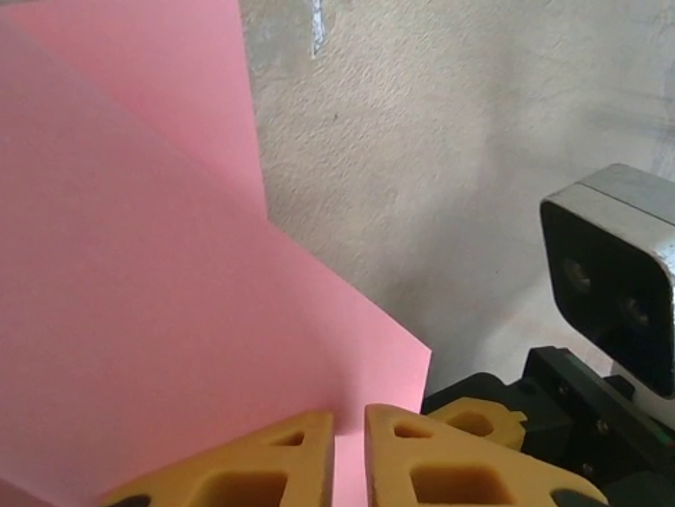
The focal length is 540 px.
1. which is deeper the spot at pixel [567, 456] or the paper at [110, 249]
The spot at pixel [567, 456].
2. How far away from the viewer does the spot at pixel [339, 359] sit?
3.9 in.
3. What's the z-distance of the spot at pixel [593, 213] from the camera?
4.7 in.
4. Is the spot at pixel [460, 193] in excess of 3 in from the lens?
Yes.
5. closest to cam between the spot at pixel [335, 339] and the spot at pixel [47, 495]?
The spot at pixel [47, 495].
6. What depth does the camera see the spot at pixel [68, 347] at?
2.5 in.
